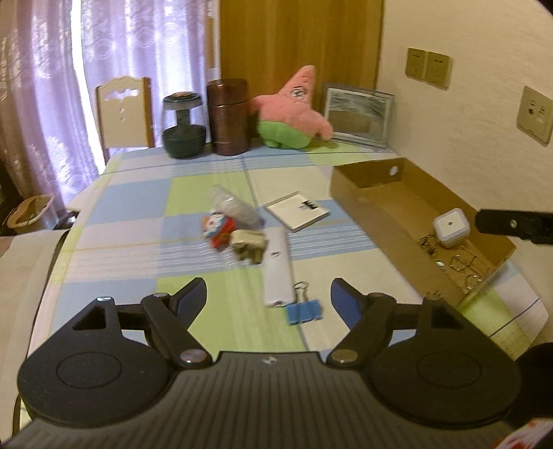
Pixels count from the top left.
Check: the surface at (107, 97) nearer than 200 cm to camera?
Yes.

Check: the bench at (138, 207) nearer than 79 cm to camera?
Yes.

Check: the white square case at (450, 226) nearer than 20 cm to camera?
No.

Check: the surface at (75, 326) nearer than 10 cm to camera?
Yes.

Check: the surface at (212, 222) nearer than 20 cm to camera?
No.

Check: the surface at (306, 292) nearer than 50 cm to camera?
Yes.

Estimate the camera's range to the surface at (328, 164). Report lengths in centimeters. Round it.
Maybe 62 cm.

